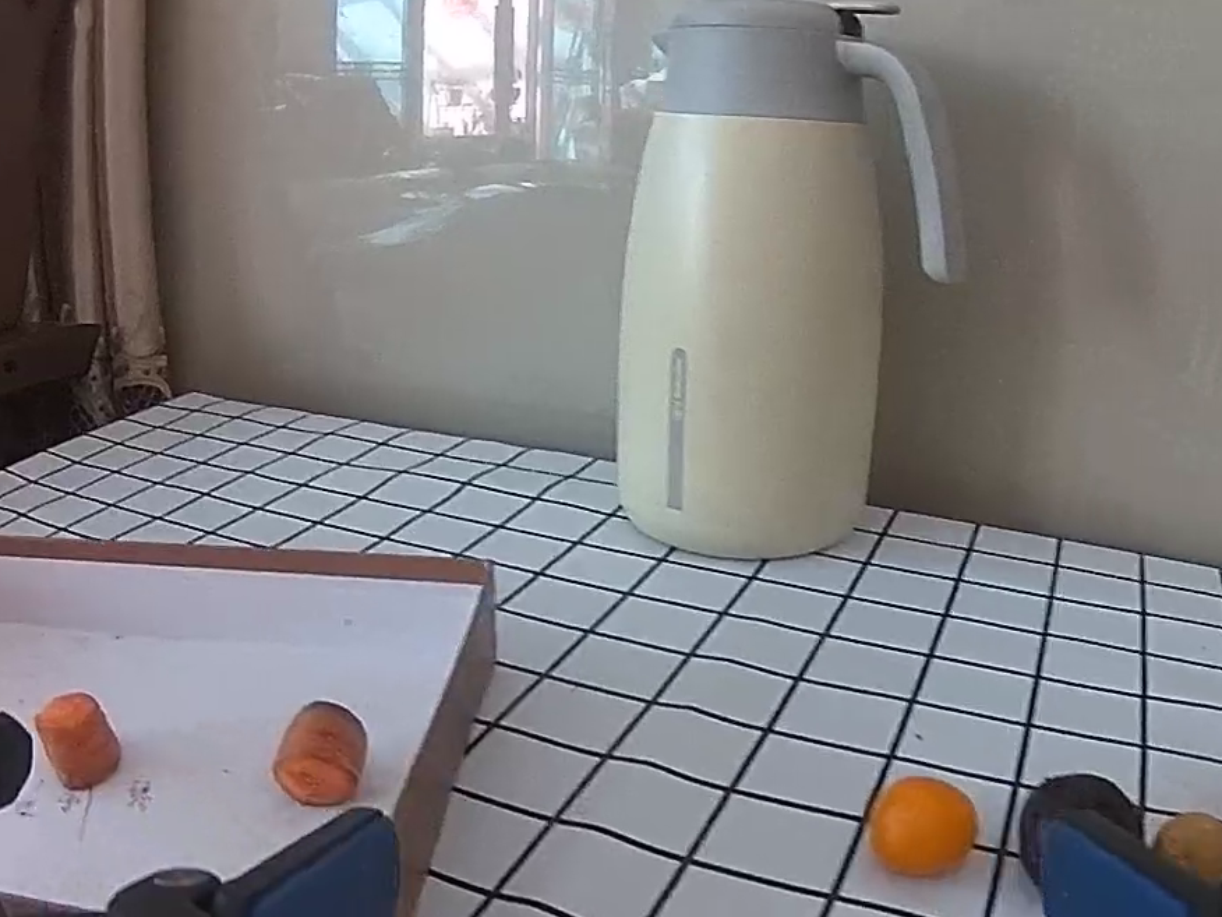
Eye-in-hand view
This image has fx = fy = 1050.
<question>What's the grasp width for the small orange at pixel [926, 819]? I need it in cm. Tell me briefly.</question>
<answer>Approximately 3.3 centimeters.</answer>
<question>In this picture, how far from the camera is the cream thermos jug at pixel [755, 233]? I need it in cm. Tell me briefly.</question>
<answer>I'd estimate 45.8 centimeters.</answer>
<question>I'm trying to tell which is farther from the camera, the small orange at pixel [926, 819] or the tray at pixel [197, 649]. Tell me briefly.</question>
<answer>The tray is further.</answer>
